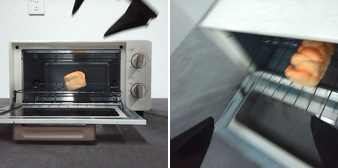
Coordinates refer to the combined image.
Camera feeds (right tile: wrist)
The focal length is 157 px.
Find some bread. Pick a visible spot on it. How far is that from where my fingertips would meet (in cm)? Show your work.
Where the fingertips would meet: pixel (263, 121), depth ≈ 12.3 cm
Bread: pixel (310, 67), depth ≈ 23.7 cm
Ahead = object depth - fingertip depth = 23.7 - 12.3 = 11.4 cm
Right of the fingertips ≈ 7.1 cm
Down from the fingertips ≈ -5.4 cm
Total distance = √(ahead² + right² + down²) = √(11.4² + 7.1² + (-5.4)²) = 14.5 cm
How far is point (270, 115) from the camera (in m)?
0.355
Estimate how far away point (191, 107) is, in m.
0.471
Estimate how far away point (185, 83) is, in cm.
54.4
